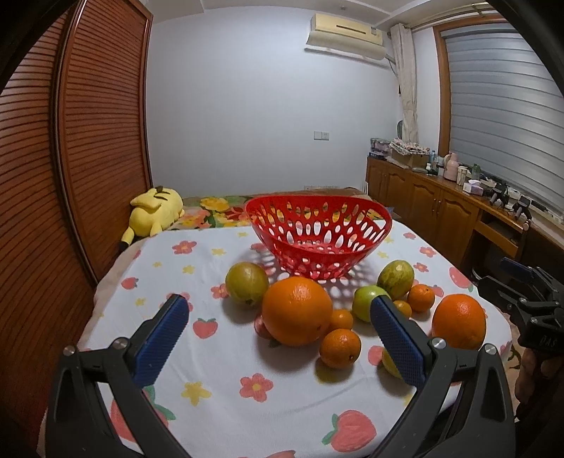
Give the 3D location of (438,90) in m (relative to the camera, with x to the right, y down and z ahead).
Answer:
(1.552, -1.406, 1.316)

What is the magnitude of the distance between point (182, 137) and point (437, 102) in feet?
8.551

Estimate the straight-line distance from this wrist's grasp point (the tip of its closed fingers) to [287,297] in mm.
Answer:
87

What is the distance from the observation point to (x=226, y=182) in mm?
2199

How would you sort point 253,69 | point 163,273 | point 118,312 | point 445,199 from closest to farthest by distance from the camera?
point 118,312 < point 163,273 < point 445,199 < point 253,69

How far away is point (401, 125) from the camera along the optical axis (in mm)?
1976

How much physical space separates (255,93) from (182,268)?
6.712 ft

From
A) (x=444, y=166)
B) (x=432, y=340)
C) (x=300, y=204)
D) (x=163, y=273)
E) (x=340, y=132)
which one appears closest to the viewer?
(x=432, y=340)

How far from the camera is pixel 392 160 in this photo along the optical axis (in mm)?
1840

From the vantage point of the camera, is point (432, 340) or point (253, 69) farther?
point (253, 69)

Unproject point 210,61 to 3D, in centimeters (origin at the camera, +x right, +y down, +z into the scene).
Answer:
(-67.9, -170.6, 155.6)

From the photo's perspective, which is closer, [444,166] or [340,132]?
[444,166]

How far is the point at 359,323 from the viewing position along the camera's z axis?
0.265m

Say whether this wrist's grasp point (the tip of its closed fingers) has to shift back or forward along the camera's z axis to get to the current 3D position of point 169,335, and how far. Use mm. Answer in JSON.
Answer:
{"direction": "back", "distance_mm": 49}

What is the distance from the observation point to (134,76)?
2.478 feet

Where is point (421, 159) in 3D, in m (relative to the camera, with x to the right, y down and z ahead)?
(1.280, -0.674, 1.567)

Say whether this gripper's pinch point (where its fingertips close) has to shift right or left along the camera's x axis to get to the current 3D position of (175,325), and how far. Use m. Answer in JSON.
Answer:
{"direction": "left", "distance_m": 0.050}

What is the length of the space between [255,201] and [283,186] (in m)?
1.983

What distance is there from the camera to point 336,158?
2.249 meters

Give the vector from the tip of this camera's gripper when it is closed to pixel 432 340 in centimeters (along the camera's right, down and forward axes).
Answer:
(6.1, 0.8, -6.8)

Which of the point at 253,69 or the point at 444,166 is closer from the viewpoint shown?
the point at 444,166

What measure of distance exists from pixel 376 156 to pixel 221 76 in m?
1.842

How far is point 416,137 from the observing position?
1.797 m

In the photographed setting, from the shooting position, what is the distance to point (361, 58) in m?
1.695

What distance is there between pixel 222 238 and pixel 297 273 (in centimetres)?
20.8

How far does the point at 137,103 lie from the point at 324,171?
194.6 cm

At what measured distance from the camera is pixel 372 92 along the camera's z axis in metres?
1.908
